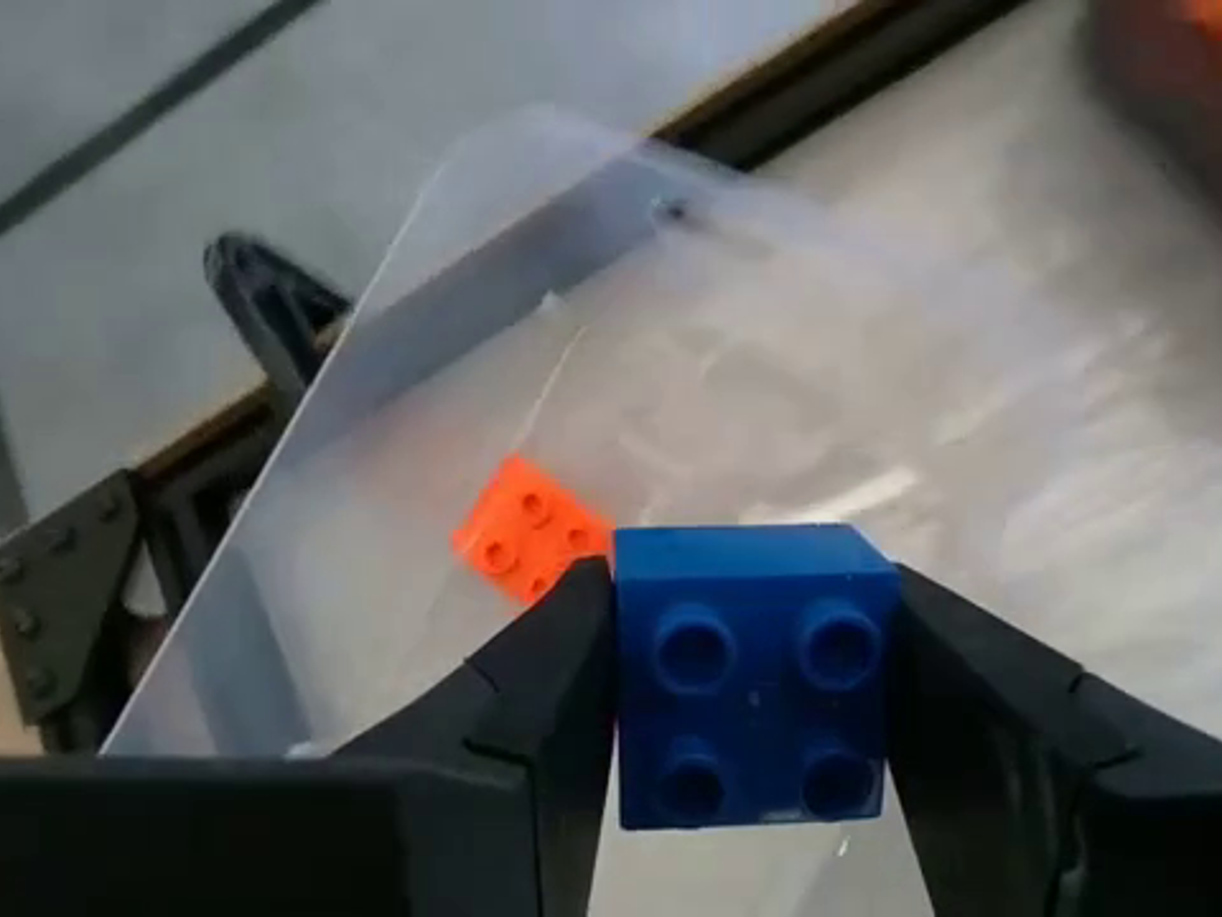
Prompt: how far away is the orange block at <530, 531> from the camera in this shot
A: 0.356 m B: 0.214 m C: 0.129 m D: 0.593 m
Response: B

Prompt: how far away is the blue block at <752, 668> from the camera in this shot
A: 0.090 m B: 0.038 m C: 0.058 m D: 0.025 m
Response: A

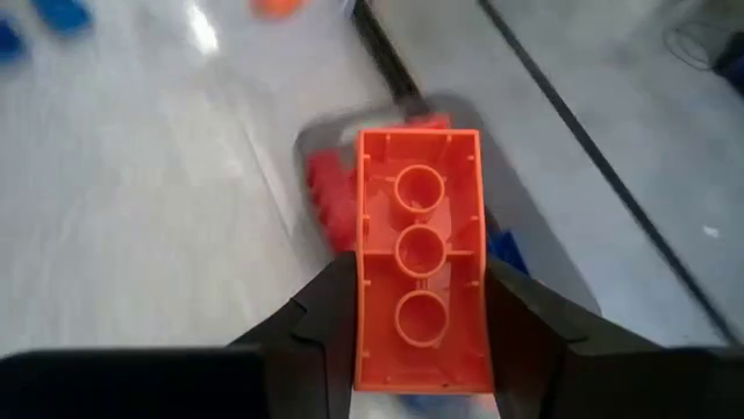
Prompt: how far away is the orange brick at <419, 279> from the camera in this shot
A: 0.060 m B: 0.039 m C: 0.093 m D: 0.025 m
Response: C

